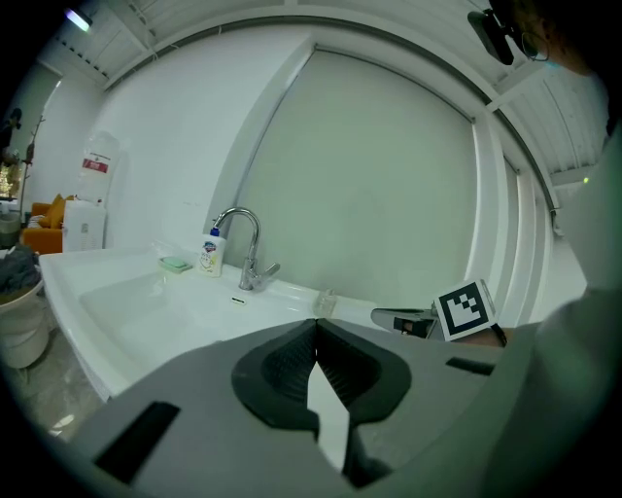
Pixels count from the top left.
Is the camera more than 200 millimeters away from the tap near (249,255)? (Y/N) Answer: Y.
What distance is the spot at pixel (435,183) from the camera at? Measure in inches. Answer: About 28 inches.
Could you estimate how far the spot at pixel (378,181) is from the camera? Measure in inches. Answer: About 27 inches.
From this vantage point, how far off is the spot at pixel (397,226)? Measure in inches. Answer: About 27 inches.
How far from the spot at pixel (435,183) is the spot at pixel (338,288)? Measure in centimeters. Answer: About 87 centimeters.
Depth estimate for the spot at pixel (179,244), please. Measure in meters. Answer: About 0.51 meters.
